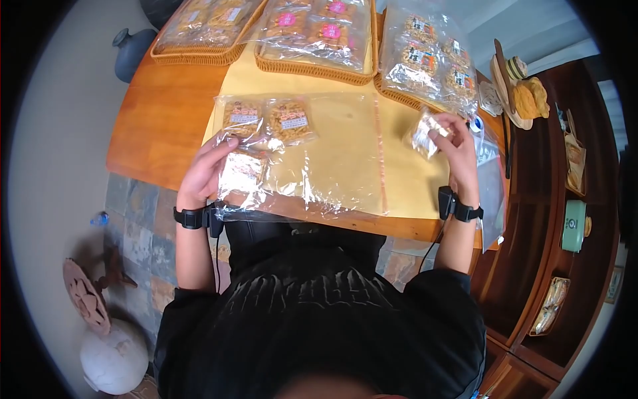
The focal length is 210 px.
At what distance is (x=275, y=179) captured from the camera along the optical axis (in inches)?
13.95

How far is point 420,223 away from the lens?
1.356 ft

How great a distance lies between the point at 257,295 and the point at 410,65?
47.0cm

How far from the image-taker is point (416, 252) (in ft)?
3.860

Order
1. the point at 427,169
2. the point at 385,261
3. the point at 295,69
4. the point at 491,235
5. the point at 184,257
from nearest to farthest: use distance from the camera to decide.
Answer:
the point at 184,257 → the point at 295,69 → the point at 427,169 → the point at 491,235 → the point at 385,261

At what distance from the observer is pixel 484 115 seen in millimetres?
452

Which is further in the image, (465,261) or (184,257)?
(465,261)

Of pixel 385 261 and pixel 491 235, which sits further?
pixel 385 261

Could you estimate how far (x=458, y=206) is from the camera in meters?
0.333

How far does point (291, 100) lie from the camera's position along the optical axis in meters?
0.340

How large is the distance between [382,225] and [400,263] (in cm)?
92.5

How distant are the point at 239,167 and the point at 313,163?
134 millimetres

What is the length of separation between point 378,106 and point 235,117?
0.280 metres

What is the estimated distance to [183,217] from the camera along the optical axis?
0.297 metres

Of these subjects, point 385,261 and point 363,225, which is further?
point 385,261

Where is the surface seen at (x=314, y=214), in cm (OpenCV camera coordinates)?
(-1.1, 3.2, 37.2)

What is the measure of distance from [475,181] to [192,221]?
1.662 feet

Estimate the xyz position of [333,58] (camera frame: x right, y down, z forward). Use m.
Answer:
(0.023, -0.257, 0.315)

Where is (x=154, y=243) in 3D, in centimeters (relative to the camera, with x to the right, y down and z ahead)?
(-105.1, 29.1, 95.3)

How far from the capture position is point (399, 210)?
15.34 inches

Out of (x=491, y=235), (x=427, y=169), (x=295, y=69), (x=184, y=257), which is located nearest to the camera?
(x=184, y=257)

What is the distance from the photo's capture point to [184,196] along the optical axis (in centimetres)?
29.1

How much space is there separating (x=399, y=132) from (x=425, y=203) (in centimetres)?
16.4
